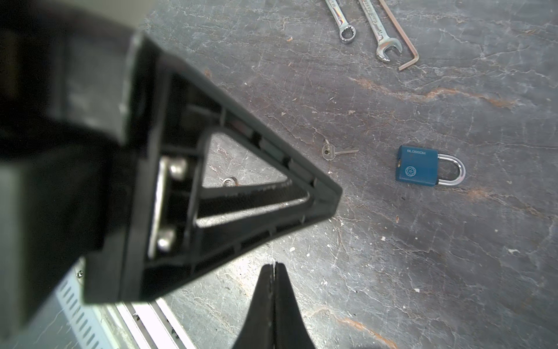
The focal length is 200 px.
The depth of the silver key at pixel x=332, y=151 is 24 cm.
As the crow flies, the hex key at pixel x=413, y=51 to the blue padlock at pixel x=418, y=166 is 14 cm.
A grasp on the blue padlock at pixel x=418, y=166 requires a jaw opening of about 4 cm.
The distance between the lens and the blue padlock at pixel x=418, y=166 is 21 cm.
